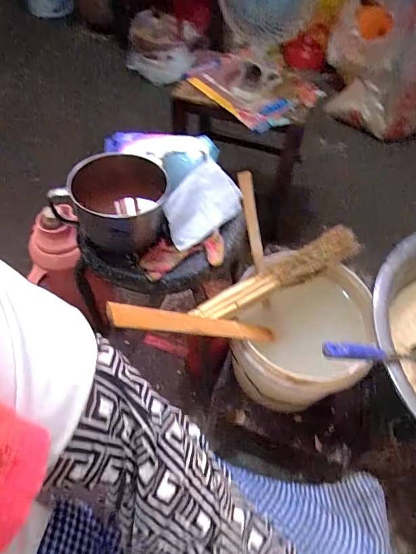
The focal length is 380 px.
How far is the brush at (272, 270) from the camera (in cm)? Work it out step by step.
Edges: (188, 314), (355, 237)
Actual span parallel to the image plane ≈ 31.5 cm
Span in the image = √((355 − 188)² + (314 − 237)²) = 184 px
Depth = focal length × actual span / span in the image = 380 × 31.5 / 184 = 65.1 cm
